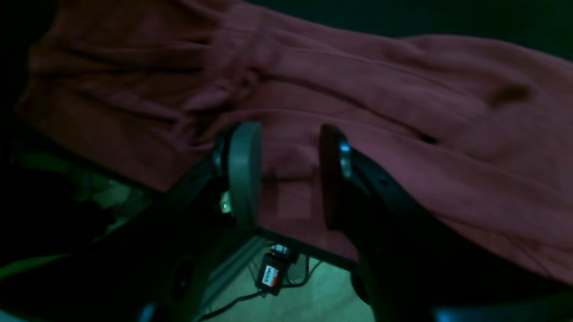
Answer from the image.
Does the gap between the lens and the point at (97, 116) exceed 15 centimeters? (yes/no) Yes.
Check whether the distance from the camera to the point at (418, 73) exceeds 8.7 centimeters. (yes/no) Yes.
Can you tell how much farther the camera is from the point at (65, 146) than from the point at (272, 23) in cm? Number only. 5.6
